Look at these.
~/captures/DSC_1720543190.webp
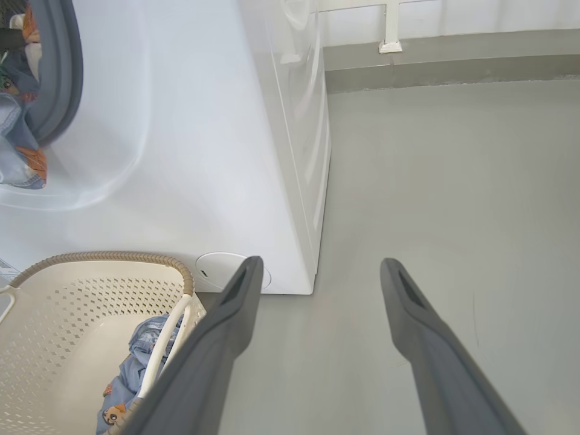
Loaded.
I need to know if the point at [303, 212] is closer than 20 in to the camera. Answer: Yes.
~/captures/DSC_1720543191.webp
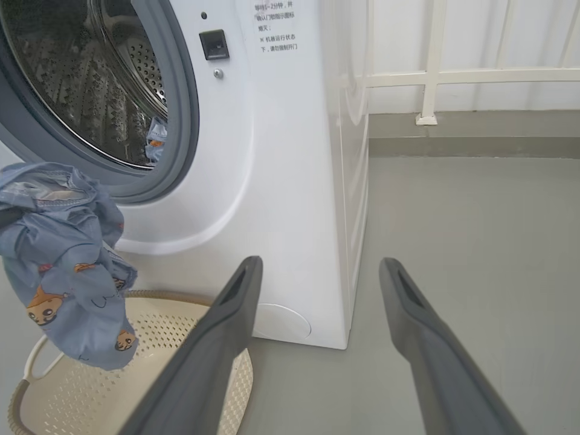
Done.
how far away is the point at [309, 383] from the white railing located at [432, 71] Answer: 35.1 in.
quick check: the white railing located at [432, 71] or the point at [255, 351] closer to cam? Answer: The point at [255, 351].
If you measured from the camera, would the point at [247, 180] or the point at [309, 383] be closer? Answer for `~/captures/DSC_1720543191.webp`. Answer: The point at [247, 180].
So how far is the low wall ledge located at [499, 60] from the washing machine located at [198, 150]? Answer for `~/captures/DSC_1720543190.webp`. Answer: 34.8 in.
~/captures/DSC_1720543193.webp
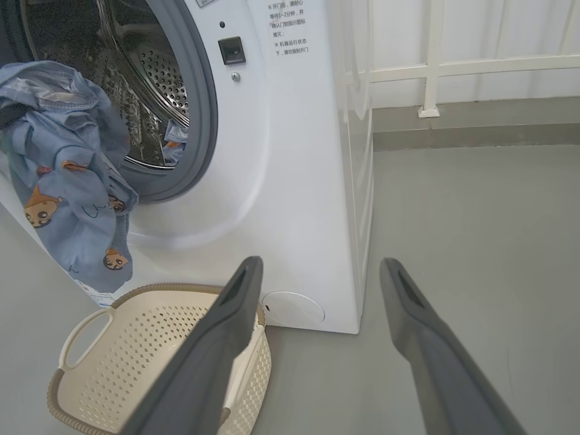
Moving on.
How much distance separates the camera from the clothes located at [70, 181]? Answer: 11.8 in.
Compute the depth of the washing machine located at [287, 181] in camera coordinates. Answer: 13.0 in.
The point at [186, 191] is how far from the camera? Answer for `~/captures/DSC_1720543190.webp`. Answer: 12.4 in.
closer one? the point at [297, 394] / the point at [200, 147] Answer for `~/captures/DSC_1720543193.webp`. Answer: The point at [200, 147].
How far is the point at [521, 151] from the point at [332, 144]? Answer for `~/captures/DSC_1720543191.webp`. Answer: 34.0 in.
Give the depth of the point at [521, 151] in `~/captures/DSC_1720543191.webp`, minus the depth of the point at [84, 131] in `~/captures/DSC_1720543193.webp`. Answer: 19.8 in.
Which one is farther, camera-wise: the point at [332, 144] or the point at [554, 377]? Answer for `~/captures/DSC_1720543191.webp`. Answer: The point at [554, 377].
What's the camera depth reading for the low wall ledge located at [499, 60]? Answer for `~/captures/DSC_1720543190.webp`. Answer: 29.2 in.
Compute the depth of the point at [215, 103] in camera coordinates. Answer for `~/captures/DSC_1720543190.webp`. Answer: 9.2 in.
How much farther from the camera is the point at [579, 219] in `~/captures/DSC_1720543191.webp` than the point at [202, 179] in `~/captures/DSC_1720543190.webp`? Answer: 12.2 in.
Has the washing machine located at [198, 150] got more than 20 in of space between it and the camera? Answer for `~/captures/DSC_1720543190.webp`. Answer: No.
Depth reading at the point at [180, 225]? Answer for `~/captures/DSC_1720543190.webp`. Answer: 14.2 in.
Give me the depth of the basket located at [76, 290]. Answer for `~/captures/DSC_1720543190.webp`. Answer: 18.9 in.
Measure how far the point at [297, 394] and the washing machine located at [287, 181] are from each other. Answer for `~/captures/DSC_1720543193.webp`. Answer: 13.8 in.
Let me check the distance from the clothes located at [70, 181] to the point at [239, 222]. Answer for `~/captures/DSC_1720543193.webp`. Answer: 7.1 in.
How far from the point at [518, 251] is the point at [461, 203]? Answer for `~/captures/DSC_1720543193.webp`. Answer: 7.2 in.
